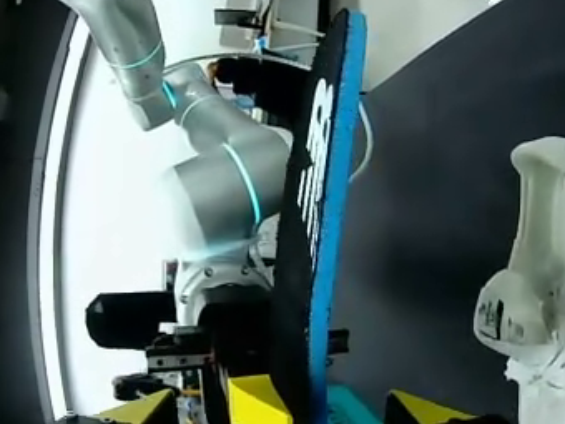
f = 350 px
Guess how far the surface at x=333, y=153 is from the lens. It's about 0.082 metres away.
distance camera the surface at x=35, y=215 Looks like 2.465 metres.
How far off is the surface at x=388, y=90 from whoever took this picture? That's 0.680 metres.
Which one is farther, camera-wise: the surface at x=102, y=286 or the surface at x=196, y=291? My answer is the surface at x=102, y=286.
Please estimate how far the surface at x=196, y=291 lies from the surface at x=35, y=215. Close to 2.966 metres.
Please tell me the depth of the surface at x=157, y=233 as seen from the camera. Roughly 3.051 metres from the viewpoint.
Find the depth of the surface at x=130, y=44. It's roughly 0.429 metres from the lens.
